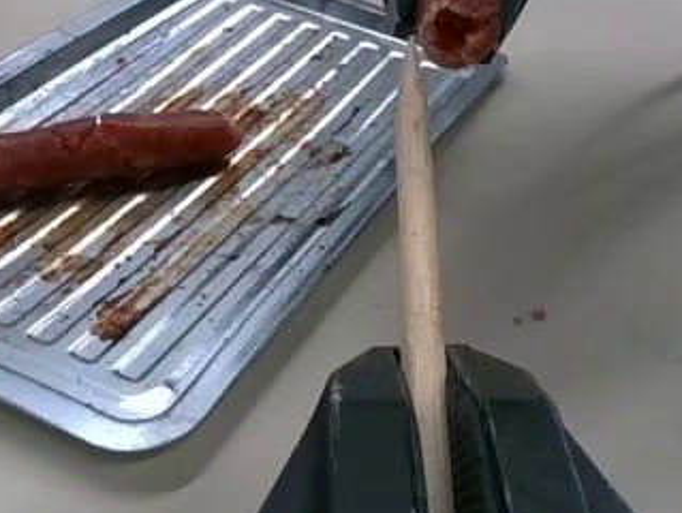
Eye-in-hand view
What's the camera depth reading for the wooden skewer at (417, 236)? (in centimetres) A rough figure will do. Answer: From the look of it, the wooden skewer at (417, 236) is 11 cm from the camera.
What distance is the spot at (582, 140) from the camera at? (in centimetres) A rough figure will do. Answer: Relative to the camera, the spot at (582, 140) sits at a depth of 31 cm.
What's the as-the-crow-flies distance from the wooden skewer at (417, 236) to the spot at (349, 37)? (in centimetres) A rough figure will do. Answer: The estimated distance from the spot at (349, 37) to the wooden skewer at (417, 236) is 25 cm.
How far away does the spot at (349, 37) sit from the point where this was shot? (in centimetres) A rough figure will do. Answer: Seen from the camera, the spot at (349, 37) lies at a depth of 35 cm.
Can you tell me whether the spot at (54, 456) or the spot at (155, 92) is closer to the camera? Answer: Of the spot at (54, 456) and the spot at (155, 92), the one in front from the camera's view is the spot at (54, 456).
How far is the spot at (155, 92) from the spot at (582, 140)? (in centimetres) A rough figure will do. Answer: The Euclidean distance from the spot at (155, 92) to the spot at (582, 140) measures 16 cm.
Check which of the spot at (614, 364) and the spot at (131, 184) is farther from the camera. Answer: Between the spot at (614, 364) and the spot at (131, 184), the greater distance from the camera belongs to the spot at (131, 184).
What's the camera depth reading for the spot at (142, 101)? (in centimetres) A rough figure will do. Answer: In this image, the depth of the spot at (142, 101) is roughly 31 cm.
